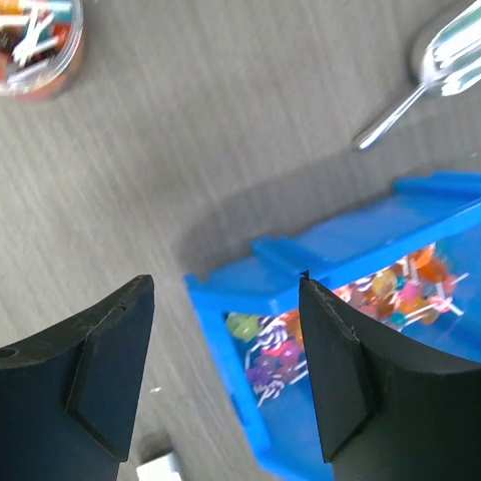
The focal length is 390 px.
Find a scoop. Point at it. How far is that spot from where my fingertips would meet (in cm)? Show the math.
Where the fingertips would meet: at (225, 287), depth ~ 14.9 cm
Scoop: at (468, 40), depth ~ 27.9 cm
Forward = object depth - fingertip depth = 27.9 - 14.9 = 13.0 cm
Right of the fingertips ~ 17.2 cm
Down from the fingertips ~ -16.1 cm
Distance = sqrt(forward**2 + right**2 + down**2) = sqrt(13.0**2 + 17.2**2 + (-16.1)**2) = 26.9 cm
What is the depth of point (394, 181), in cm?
33.3
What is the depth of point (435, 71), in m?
0.290
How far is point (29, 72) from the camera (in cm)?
20.8
